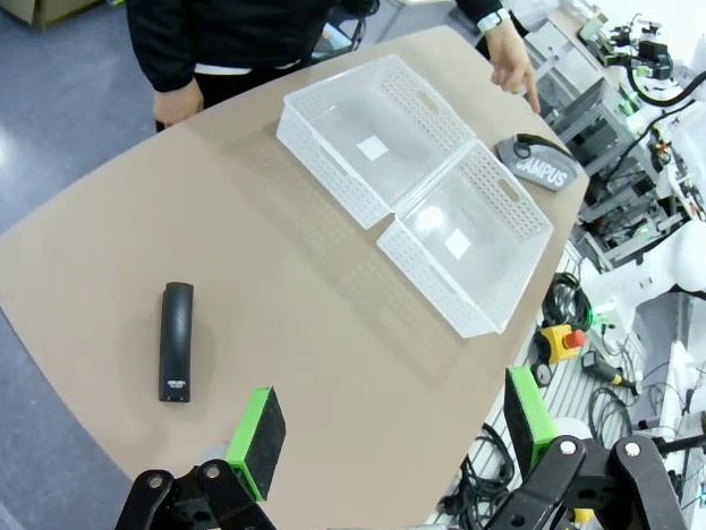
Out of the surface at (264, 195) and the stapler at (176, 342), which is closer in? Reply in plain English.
Should be the stapler at (176, 342).

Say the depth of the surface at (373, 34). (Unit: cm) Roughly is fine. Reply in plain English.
The surface at (373, 34) sits about 223 centimeters away.

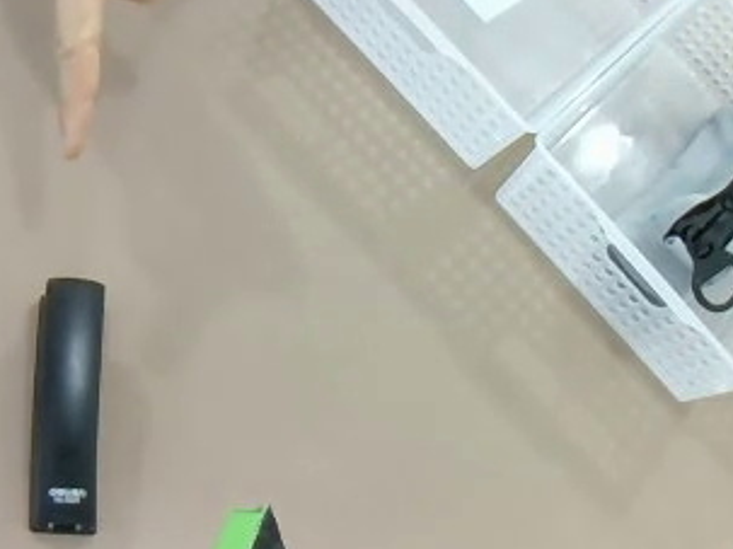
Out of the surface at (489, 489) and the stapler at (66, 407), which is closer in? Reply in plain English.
Should be the stapler at (66, 407).

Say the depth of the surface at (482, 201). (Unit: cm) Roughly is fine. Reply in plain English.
The surface at (482, 201) sits about 57 centimeters away.

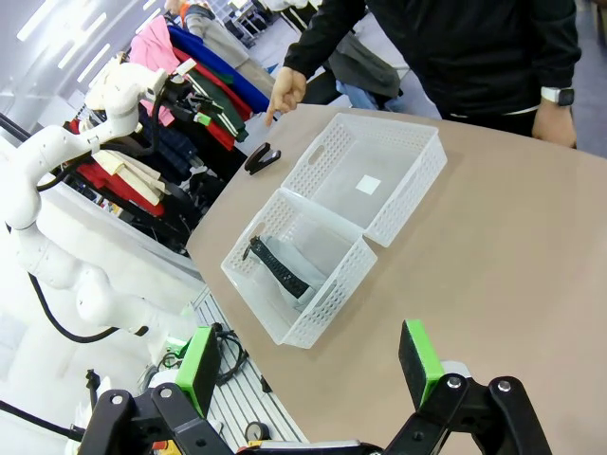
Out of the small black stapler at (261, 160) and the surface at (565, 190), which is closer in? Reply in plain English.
Should be the surface at (565, 190).

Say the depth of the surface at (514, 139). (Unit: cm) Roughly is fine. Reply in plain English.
The surface at (514, 139) sits about 48 centimeters away.

